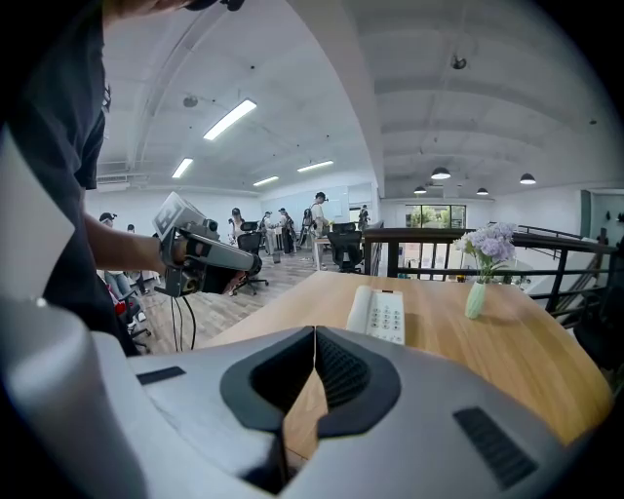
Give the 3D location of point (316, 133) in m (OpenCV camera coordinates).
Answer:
(0.043, -3.337, 3.381)

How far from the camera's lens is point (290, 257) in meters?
4.672

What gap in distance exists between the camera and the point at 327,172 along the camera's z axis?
506.0 cm

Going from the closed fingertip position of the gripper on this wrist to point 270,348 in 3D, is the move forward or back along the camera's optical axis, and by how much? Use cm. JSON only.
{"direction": "back", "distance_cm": 3.6}

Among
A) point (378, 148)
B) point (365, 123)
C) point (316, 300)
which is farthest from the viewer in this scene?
point (378, 148)

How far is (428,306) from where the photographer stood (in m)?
0.457

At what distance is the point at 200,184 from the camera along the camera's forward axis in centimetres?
395.8

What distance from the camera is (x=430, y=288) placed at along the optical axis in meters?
0.570

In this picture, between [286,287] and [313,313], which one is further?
[286,287]

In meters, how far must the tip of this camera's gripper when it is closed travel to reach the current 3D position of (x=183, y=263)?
0.225

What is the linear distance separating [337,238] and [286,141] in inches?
140.69

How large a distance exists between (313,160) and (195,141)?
369.9 cm

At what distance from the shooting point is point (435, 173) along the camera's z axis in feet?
9.148

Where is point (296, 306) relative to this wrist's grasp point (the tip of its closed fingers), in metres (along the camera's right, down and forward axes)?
(-0.066, 0.161, 0.472)

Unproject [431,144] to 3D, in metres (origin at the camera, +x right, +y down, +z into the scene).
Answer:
(3.370, -3.170, 2.994)

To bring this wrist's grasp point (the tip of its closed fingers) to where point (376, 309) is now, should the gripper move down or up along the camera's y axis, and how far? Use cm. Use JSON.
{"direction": "down", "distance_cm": 11.8}

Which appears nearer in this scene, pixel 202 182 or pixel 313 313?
pixel 313 313

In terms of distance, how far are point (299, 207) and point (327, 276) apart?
4.901m

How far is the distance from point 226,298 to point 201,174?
14.864 feet

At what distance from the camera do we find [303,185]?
5426 mm

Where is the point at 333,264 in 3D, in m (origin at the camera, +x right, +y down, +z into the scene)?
(0.467, 0.257, 3.567)

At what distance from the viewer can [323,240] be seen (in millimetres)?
2554

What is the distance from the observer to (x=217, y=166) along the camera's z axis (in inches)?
159.52

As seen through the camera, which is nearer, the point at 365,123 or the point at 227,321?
the point at 365,123

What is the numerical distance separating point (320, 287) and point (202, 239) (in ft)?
2.039

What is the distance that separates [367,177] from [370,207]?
3.434ft

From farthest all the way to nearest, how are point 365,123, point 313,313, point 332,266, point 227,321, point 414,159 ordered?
point 414,159
point 332,266
point 227,321
point 365,123
point 313,313
